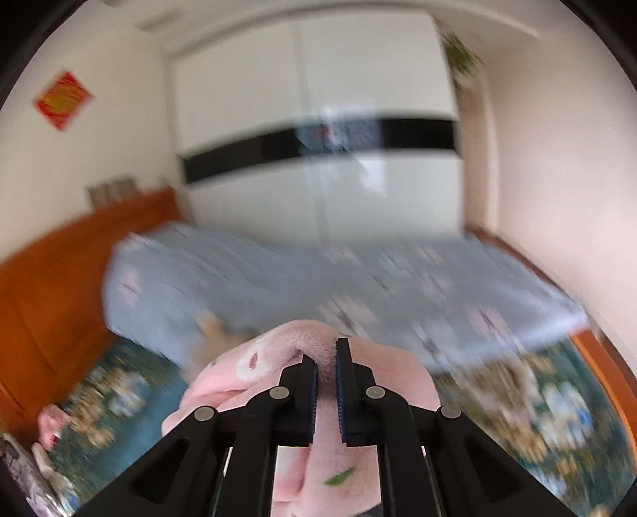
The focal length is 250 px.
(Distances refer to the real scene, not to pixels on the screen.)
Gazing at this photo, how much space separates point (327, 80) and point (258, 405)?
5.002 feet

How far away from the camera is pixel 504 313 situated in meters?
0.600

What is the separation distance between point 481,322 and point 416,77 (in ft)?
4.376

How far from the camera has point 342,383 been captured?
8.7cm

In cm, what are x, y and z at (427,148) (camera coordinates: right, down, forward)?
(60.7, -70.9, 119.8)

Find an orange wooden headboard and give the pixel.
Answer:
(51, 279)

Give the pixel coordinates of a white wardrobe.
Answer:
[318, 119]

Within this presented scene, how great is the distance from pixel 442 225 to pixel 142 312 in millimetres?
1626

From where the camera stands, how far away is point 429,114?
1.102 metres

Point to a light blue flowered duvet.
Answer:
(278, 279)

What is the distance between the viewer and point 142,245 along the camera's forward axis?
36.10 inches

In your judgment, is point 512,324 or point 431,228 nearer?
point 512,324

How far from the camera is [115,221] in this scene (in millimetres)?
930

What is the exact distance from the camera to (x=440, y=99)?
3.426 feet

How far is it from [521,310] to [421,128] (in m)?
1.104

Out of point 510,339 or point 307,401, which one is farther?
point 510,339

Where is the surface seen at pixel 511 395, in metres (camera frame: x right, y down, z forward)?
(0.467, 0.309, 0.408)

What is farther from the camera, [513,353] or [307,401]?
[513,353]

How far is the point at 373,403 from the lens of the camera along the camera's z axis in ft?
0.238

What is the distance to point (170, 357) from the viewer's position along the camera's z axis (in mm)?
656
